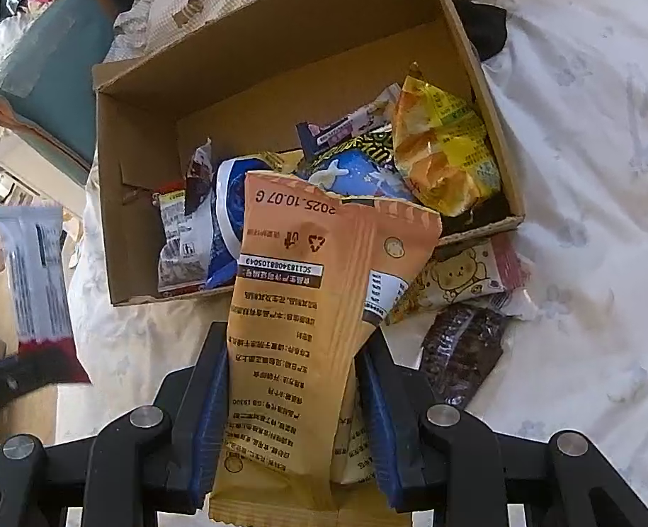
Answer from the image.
The real-world distance between the spot at (517, 48) and the spot at (175, 86) is approximately 29.9 cm.
Along the camera's viewing axis, the spot at (206, 474) is 7.3 cm out.
The estimated depth of the spot at (517, 48) from the camera is 32.0 cm.
